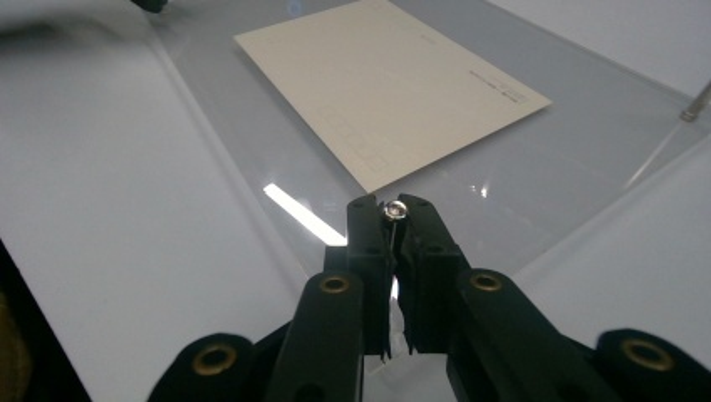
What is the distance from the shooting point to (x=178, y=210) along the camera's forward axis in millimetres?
184

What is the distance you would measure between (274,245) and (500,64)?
0.665 feet

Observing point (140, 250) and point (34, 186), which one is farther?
point (34, 186)

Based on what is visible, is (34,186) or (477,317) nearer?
(477,317)

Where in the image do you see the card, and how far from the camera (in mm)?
(386,79), 249 mm

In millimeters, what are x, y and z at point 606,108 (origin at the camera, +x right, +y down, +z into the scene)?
(156, -58, 225)

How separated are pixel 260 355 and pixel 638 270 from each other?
0.561ft

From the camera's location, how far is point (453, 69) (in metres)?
0.254

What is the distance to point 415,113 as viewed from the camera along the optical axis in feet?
0.741

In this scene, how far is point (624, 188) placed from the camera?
18.5 cm

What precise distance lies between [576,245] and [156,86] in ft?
0.895

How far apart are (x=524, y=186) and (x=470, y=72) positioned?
10.3cm

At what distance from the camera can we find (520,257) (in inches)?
6.42

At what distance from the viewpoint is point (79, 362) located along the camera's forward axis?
5.49 inches

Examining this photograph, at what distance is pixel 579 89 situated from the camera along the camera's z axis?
237 millimetres

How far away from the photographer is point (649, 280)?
6.09 inches

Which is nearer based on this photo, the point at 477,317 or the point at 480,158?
the point at 477,317

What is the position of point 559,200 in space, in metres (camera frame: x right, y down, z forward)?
(0.103, 0.000, 0.182)
